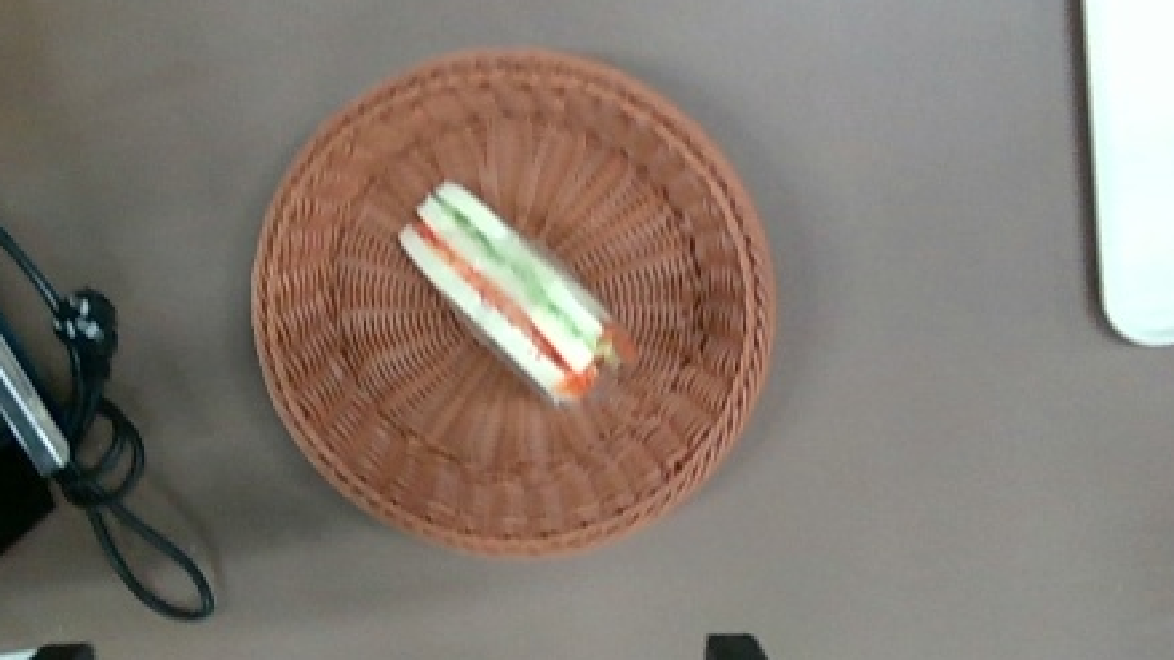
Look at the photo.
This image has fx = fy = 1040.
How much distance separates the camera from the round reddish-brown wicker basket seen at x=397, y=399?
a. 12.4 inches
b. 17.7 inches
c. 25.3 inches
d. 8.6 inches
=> c.
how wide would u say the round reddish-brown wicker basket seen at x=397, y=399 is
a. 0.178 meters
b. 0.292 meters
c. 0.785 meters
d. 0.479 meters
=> b.
